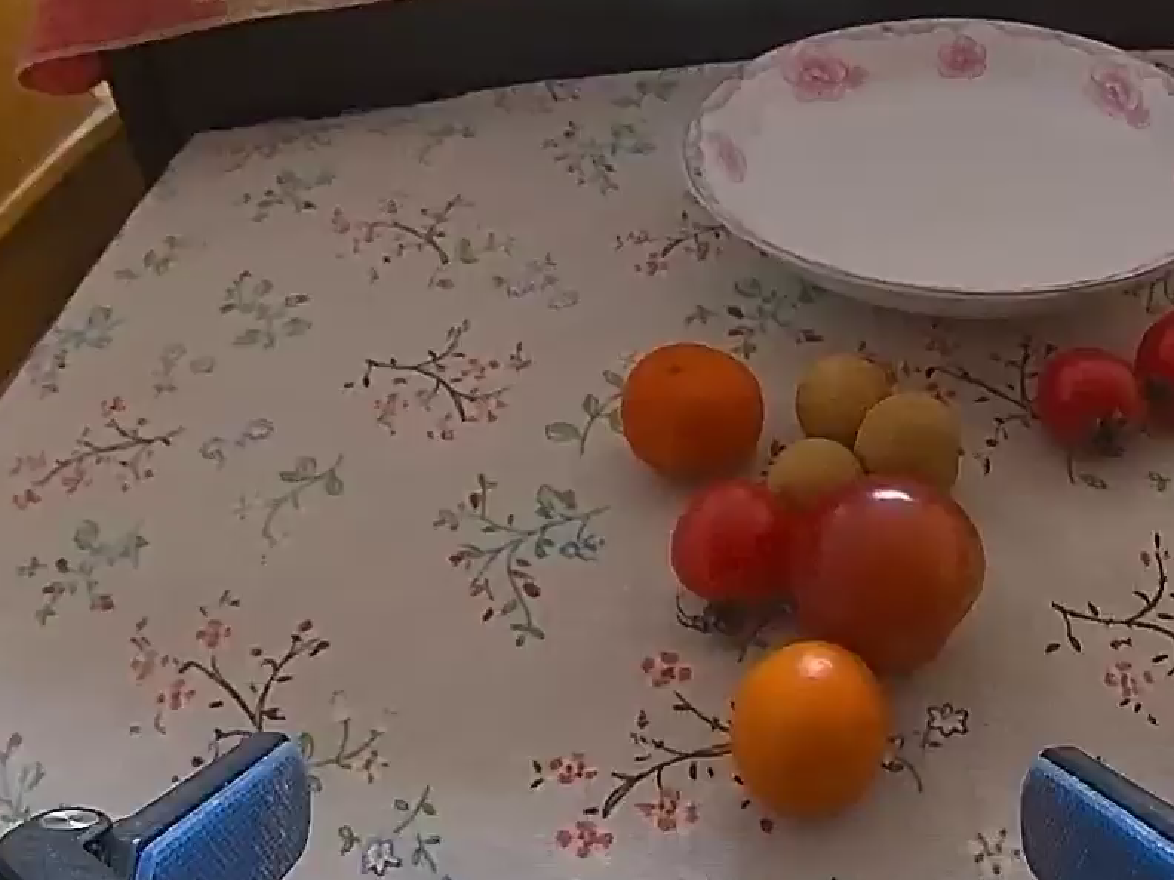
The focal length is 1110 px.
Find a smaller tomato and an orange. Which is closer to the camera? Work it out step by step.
Smaller tomato: pixel (730, 541), depth: about 24.5 cm
Orange: pixel (692, 408), depth: about 27.5 cm
Comparison: 24.5 < 27.5
Closer: smaller tomato
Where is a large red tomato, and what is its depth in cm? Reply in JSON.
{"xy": [893, 571], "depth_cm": 22.2}
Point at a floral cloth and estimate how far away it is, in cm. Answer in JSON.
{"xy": [322, 449], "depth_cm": 31.6}
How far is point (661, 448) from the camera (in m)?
0.278
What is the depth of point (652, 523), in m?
0.282
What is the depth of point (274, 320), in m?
0.366
